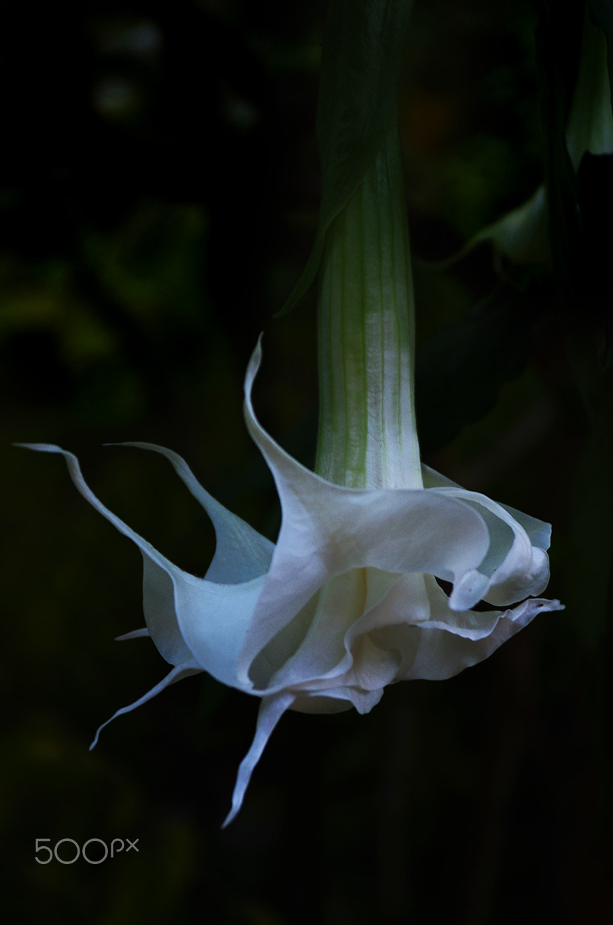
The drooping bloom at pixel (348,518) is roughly 16cm across.
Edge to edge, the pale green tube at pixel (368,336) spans 3cm.
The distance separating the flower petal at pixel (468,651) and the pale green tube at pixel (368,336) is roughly 11cm.
